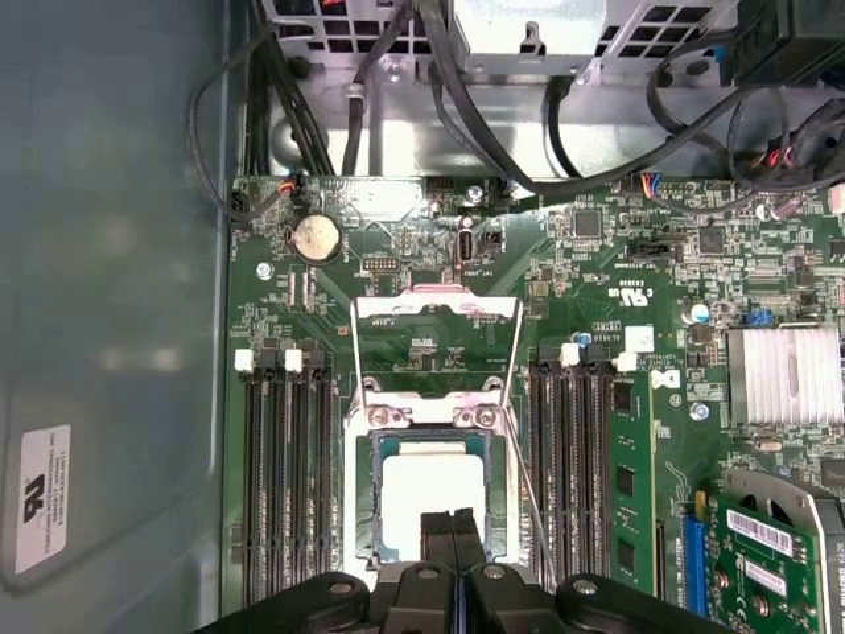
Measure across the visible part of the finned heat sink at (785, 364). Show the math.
Physical span ≈ 4.2 cm
Endpoints: (784, 328), (787, 424)
Span in the image = √((787 - 784)² + (424 - 328)²) = 96 px
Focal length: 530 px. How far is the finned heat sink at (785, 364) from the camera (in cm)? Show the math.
Depth = focal length × physical span / span in the image = 530 × 4.2 / 96 = 23.2 cm
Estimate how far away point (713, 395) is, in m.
0.235
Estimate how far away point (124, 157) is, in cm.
15.3
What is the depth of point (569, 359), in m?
0.217
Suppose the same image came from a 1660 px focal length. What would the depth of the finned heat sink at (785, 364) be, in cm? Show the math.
Depth = focal length × physical span / span in the image = 1660 × 4.2 / 96 = 72.6 cm
